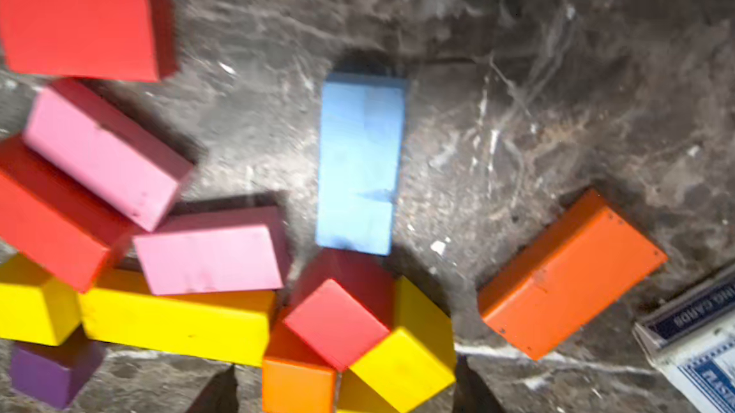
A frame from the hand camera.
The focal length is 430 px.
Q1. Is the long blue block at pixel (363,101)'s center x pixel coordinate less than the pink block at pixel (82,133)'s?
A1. No.

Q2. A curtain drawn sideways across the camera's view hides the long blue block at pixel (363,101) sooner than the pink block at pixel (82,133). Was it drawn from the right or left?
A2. Right.

